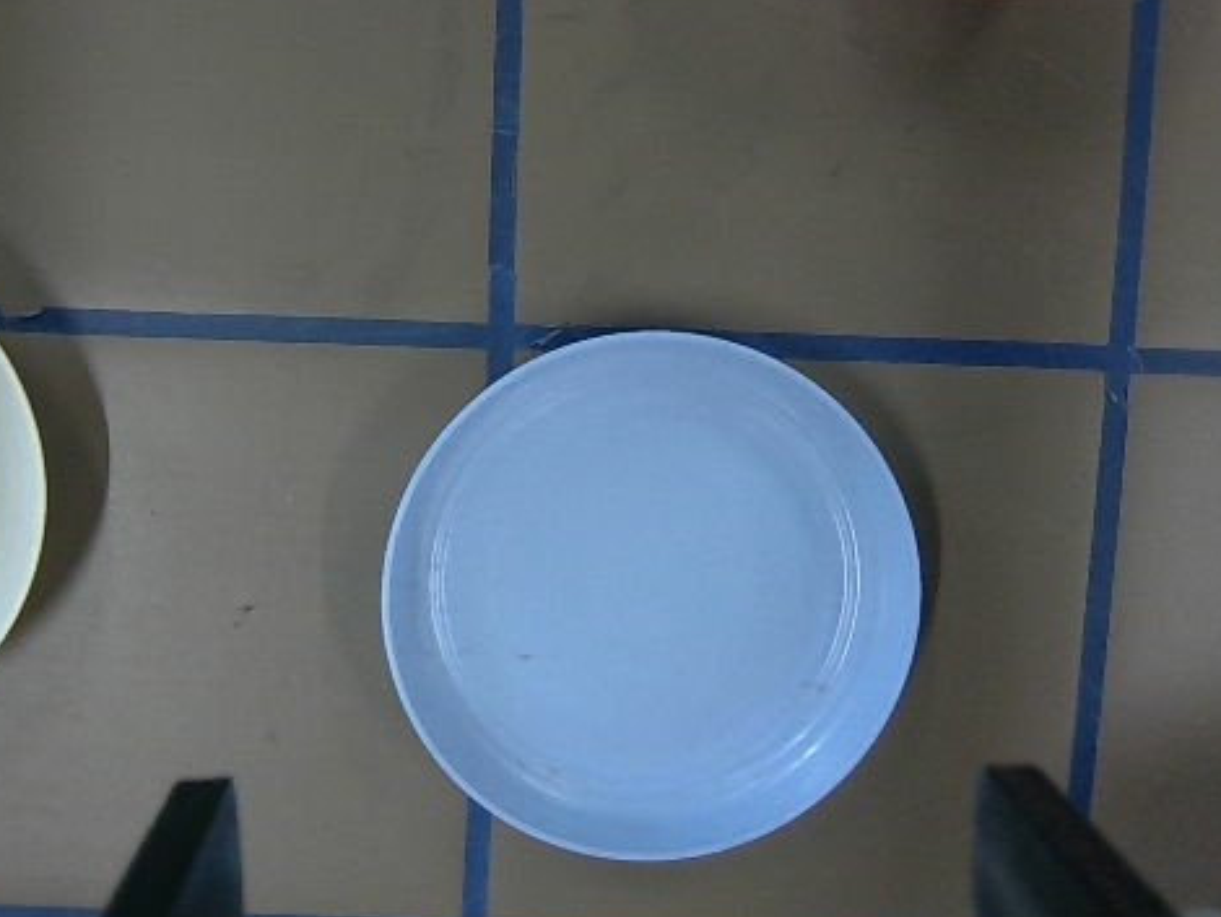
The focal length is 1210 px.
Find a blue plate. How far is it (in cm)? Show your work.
Location: (650, 570)
Opposite edges: (383, 596), (918, 596)
Size in the image = 918 - 383 = 535 px
Real size ~ 19.9 cm
Distance from the camera = focal length * real size / size in the image = 1210 * 19.9 / 535 = 45.0 cm
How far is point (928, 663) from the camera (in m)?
0.47
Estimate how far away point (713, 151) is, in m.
0.46
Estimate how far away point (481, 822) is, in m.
0.48
